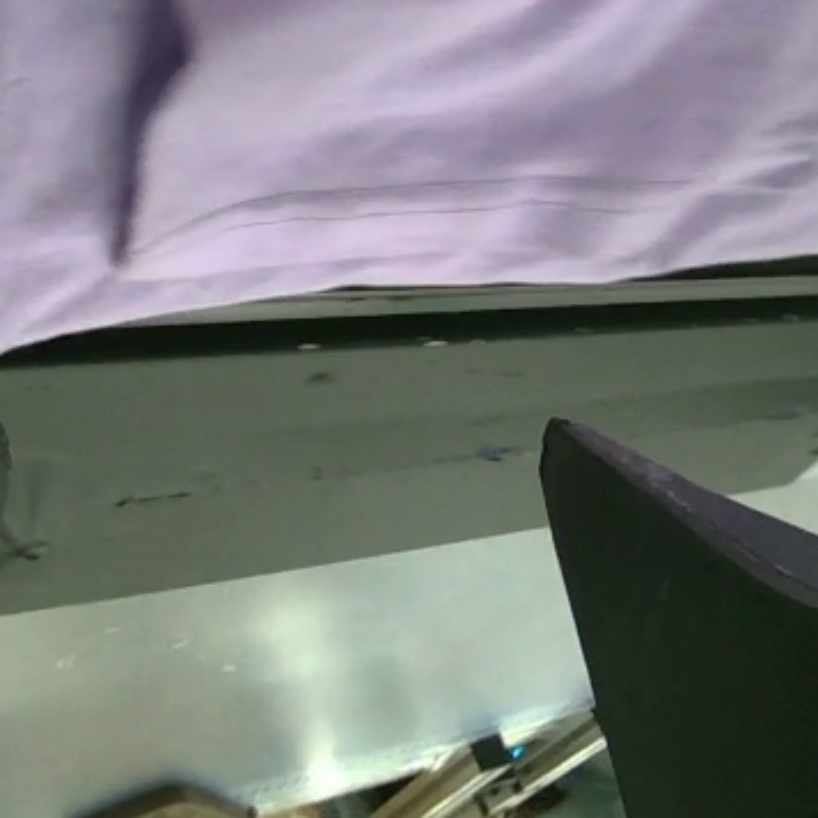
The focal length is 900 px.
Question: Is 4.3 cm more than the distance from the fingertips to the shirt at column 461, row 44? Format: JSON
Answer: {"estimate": false}

